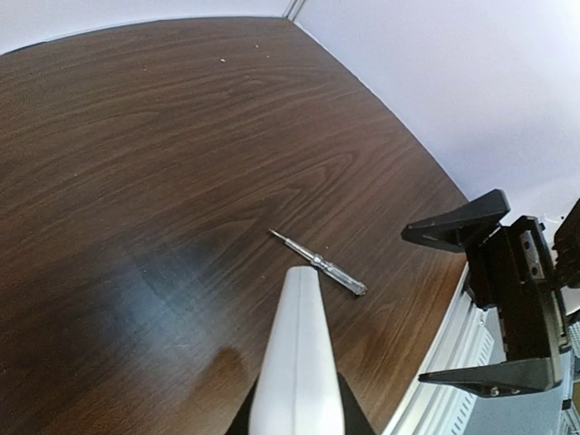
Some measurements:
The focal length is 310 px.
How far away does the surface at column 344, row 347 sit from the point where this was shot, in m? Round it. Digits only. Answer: 0.31
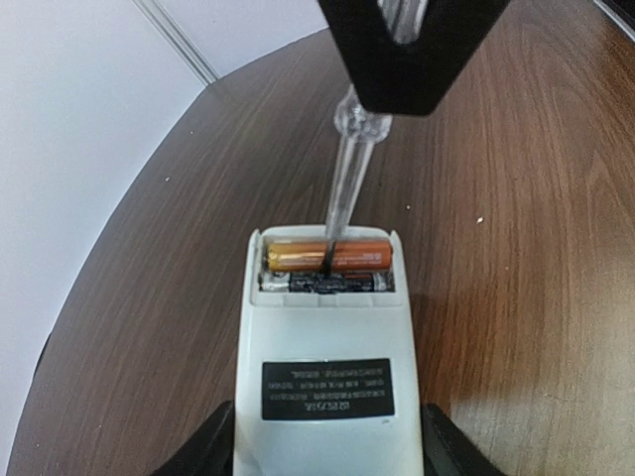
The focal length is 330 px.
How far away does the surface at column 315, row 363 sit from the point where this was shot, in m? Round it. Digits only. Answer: 0.09
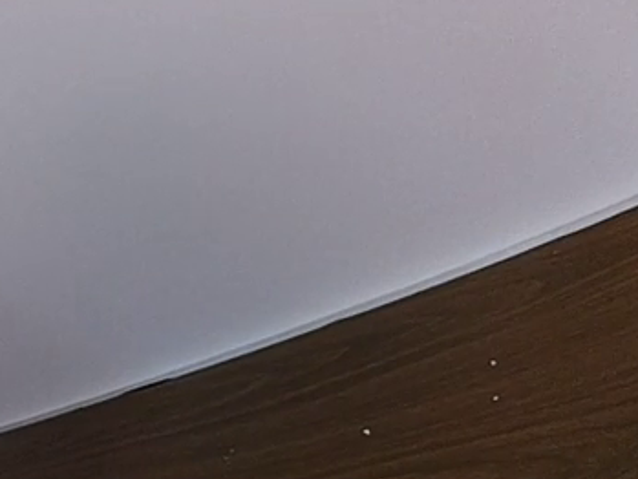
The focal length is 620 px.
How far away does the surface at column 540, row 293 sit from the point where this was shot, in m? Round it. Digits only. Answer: 0.50
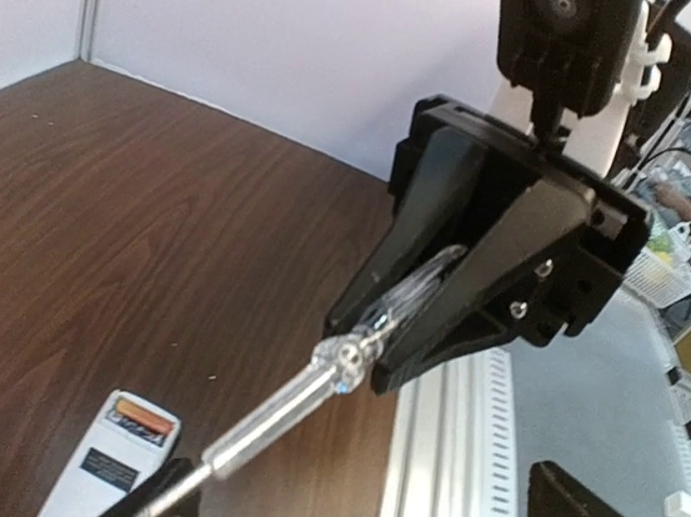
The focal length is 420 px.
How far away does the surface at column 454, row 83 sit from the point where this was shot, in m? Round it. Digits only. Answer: 0.59
